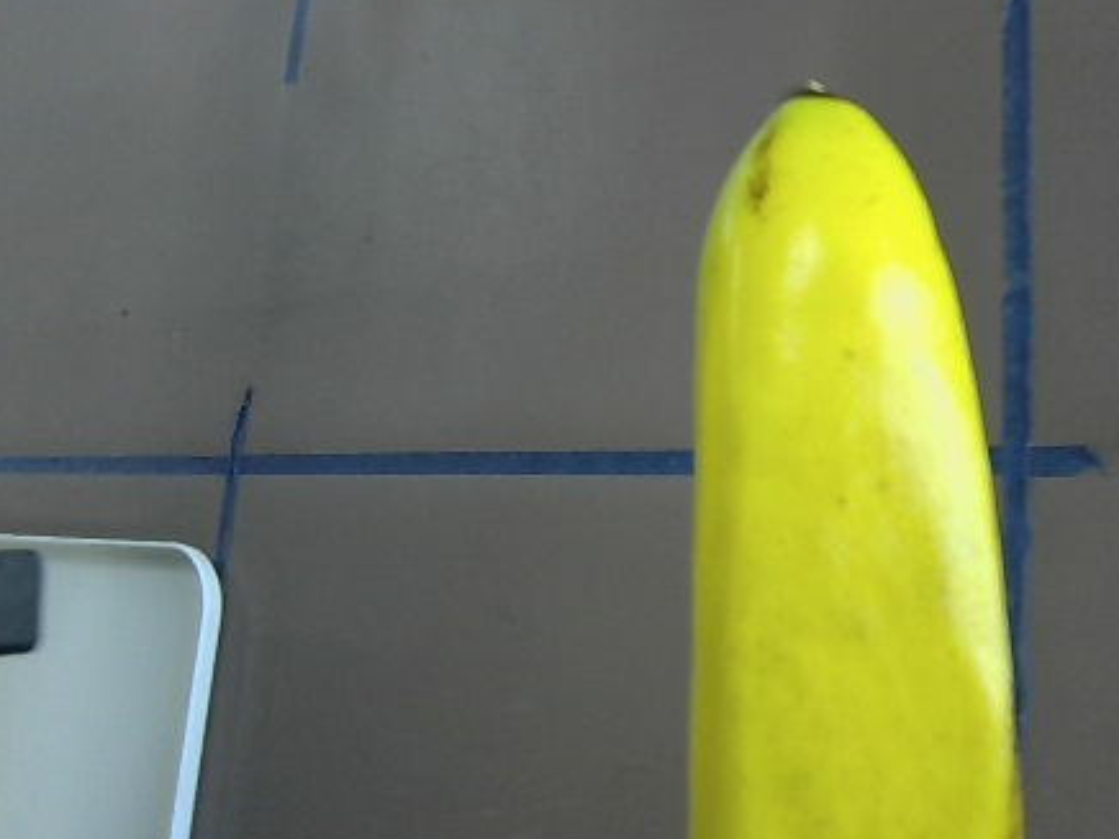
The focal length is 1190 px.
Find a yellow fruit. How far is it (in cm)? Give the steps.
Location: (855, 745)
Edges: (696, 543), (997, 543)
Apparent span = 997 - 696 = 301 px
Real span: about 3.2 cm
Distance = focal length * real span / apparent span = 1190 * 3.2 / 301 = 12.7 cm
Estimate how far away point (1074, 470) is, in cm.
37.8
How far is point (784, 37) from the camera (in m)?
0.47
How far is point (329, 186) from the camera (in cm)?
60.3
